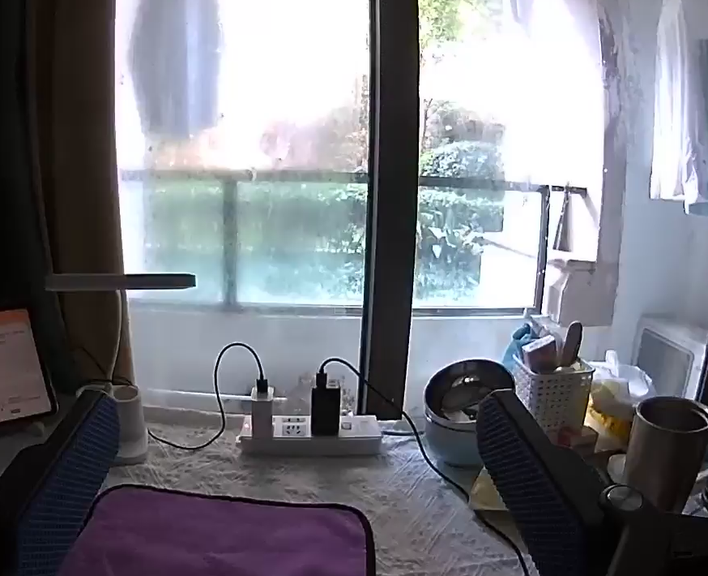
Query: Roughly how far is pixel <667, 476> from pixel <217, 446> in the actual scene, in inches?
Result: about 21.8 inches
Query: Does pixel <341, 356> fall at a range of less than 70 inches from the camera?
Result: yep
Query: Give me the depth of pixel <217, 446>. Answer in inches.
Result: about 25.4 inches
Query: Along the viewing direction, how far away is pixel <560, 252>, in inches?
Result: about 35.1 inches
Query: Depth-wise, pixel <667, 476> or pixel <257, 265>: which comes first?
Result: pixel <667, 476>
Query: Could you estimate how far pixel <255, 328> is from the camera, in inches?
Result: about 33.4 inches
Query: From where this photo was taken, how far away is pixel <584, 106>, in inches?
Result: about 32.7 inches
